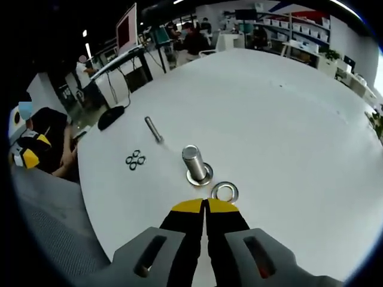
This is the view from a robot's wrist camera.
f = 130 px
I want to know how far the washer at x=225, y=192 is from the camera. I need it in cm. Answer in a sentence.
The z-distance from the camera to the washer at x=225, y=192 is 15.8 cm.
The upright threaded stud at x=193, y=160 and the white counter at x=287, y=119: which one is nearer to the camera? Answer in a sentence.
Weighing the upright threaded stud at x=193, y=160 against the white counter at x=287, y=119 for camera distance, the nearer is the upright threaded stud.
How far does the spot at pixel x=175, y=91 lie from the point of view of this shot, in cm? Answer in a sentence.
From where the picture was taken, the spot at pixel x=175, y=91 is about 36.9 cm away.
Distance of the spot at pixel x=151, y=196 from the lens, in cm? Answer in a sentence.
The camera sees the spot at pixel x=151, y=196 at a depth of 16.9 cm.
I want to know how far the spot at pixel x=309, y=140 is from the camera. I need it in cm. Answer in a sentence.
The spot at pixel x=309, y=140 is at a depth of 18.0 cm.
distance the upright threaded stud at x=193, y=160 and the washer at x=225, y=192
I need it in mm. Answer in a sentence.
The upright threaded stud at x=193, y=160 and the washer at x=225, y=192 are 71 mm apart.
